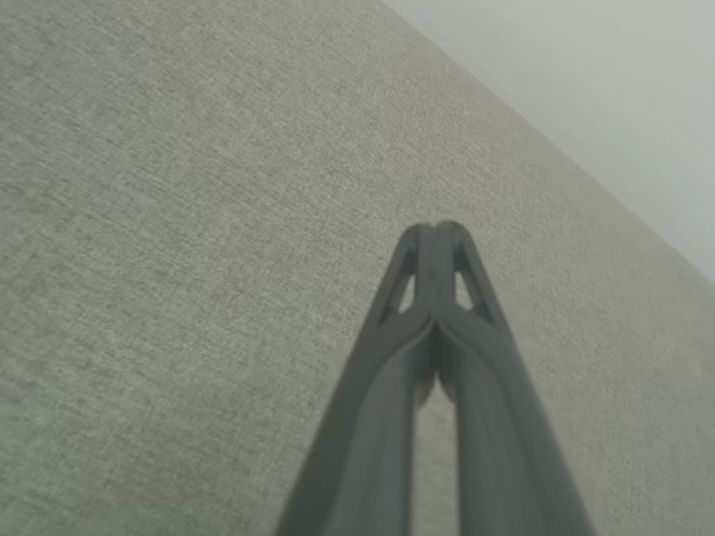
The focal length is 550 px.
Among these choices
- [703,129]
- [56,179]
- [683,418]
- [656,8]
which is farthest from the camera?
[703,129]

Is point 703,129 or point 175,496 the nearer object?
point 175,496

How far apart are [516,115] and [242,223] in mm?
272

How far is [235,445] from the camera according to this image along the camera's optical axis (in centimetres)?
18.4

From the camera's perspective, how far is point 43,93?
0.20 m

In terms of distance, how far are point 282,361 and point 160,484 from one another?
0.168 feet

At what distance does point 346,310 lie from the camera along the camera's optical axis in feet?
0.74

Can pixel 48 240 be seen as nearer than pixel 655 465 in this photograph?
Yes

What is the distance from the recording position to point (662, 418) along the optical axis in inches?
11.85

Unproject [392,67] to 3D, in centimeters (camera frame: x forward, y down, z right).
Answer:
(33.5, -12.7, 2.1)

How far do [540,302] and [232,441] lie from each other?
6.95 inches

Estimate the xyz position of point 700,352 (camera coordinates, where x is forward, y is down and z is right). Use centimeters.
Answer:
(36.8, 6.4, 24.9)

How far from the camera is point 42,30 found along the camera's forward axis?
0.21 meters

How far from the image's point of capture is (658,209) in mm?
706

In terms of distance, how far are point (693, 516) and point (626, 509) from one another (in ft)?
0.19

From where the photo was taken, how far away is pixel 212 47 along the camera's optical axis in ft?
0.84

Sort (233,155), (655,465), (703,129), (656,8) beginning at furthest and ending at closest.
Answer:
(703,129) → (656,8) → (655,465) → (233,155)

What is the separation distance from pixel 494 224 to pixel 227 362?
0.17m

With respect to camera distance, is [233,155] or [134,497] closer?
[134,497]

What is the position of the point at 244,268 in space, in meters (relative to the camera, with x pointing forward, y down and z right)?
(0.210, -0.001, -0.040)

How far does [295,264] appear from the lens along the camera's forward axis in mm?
222

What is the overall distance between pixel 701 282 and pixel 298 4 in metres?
0.40

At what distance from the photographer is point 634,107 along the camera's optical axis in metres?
0.61
